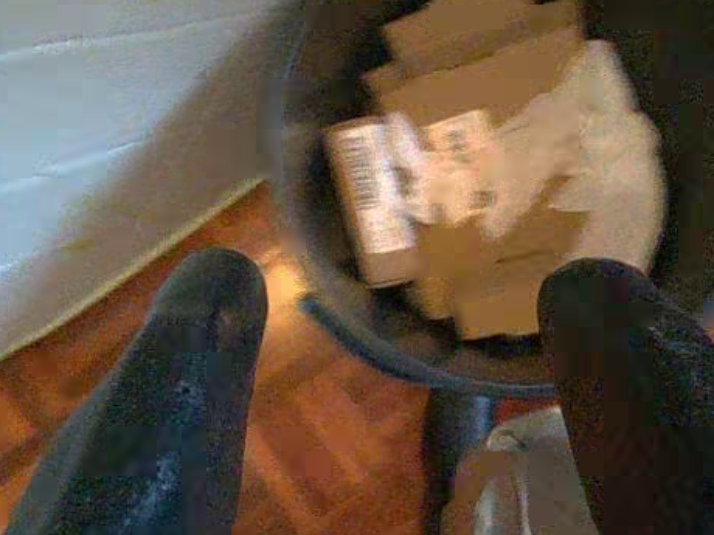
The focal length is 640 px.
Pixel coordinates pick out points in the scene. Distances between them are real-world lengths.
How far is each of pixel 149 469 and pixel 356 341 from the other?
0.298 metres

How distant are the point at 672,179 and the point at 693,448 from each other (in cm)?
40.6

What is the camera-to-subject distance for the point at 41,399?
65.2 cm

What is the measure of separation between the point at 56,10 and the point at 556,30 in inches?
13.10

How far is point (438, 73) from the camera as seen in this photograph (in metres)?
0.462

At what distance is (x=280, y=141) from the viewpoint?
353 mm

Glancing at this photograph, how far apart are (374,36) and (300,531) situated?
47.4 cm

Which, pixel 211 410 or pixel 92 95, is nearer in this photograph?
pixel 211 410

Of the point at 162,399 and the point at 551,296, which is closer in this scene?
the point at 162,399

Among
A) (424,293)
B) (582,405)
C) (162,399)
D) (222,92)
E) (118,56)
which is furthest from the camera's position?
(424,293)

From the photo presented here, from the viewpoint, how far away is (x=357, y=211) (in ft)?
1.504

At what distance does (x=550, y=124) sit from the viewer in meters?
0.463

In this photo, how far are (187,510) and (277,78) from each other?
0.324m

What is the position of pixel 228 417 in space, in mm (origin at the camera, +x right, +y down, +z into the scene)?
(-16, 18, 76)

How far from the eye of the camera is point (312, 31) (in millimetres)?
366

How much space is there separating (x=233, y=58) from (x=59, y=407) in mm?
457

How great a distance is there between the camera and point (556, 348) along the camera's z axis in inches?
4.00

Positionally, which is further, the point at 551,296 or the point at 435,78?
the point at 435,78

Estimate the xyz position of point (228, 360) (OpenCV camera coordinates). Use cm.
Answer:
(-1.6, 1.1, 7.7)

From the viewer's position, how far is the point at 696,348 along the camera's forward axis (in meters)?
0.072

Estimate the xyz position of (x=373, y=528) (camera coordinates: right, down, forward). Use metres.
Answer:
(0.015, 0.258, 0.621)

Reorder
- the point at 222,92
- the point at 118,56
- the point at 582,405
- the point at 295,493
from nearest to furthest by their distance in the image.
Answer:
the point at 582,405, the point at 118,56, the point at 222,92, the point at 295,493

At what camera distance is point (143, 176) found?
435mm
